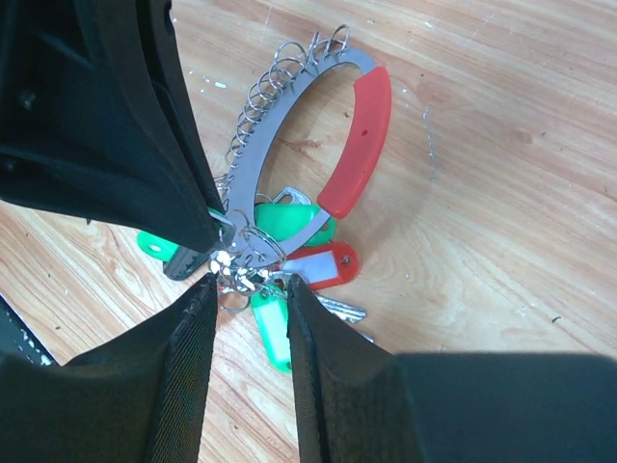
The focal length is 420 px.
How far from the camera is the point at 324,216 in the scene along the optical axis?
0.696 ft

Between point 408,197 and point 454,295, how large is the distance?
0.177 ft

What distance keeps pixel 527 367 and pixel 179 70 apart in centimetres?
11.8

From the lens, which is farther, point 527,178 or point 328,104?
point 328,104

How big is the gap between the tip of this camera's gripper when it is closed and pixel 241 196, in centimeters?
9.0

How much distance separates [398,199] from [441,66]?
0.252ft

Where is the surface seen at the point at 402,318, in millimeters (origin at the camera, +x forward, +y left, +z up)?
(211, -46, -43)

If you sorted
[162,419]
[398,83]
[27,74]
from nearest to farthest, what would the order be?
[162,419] → [27,74] → [398,83]

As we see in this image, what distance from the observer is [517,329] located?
0.649ft

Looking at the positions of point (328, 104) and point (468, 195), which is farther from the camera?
point (328, 104)

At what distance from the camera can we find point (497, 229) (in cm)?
20.8

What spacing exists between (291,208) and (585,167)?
0.139 m

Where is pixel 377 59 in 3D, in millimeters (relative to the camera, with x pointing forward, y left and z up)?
(241, -39, 98)

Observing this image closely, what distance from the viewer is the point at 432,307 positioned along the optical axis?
0.684 feet

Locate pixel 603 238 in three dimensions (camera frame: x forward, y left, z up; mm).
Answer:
(197, -131, -3)

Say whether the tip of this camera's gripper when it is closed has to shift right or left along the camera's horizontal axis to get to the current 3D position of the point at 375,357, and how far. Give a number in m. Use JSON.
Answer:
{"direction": "right", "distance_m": 0.033}

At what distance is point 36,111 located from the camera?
107 millimetres

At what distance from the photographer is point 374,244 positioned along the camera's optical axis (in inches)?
8.71

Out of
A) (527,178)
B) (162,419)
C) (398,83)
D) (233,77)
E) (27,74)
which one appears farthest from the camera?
(233,77)

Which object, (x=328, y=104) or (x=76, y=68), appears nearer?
(x=76, y=68)

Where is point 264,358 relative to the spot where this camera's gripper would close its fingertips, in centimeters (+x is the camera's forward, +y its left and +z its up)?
(7.6, 0.3, -5.0)

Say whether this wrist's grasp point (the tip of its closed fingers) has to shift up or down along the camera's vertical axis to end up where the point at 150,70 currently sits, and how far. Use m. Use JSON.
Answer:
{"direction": "up", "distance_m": 0.063}

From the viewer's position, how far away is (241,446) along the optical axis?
0.714ft

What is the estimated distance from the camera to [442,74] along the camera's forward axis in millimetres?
229

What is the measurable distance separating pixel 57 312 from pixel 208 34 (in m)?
0.215

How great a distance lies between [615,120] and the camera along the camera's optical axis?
0.671 feet

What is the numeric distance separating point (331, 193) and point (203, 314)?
88 millimetres
